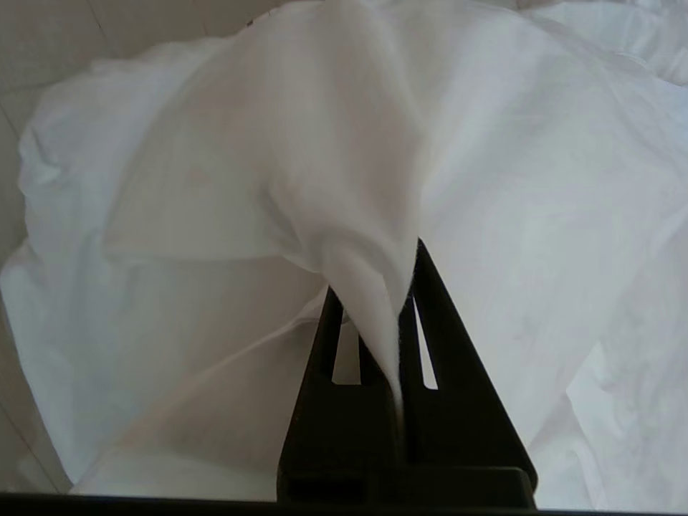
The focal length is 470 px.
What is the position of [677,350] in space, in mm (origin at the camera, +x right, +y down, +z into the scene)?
(690, 191, 960)

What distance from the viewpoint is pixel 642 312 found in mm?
773

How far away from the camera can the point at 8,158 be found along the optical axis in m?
0.675

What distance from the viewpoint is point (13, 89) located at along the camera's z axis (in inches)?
26.65

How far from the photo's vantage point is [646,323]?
792mm

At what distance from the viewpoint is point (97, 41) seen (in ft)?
2.441

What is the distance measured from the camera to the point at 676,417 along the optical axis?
95.1 cm

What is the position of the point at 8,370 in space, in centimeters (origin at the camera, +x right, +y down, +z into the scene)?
(-50.0, 16.8, 67.7)

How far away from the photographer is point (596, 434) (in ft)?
1.925

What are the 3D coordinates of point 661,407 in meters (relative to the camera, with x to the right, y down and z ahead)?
(0.595, 0.281, 0.869)

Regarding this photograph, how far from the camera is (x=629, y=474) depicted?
28.01 inches

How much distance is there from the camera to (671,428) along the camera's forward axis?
923 mm
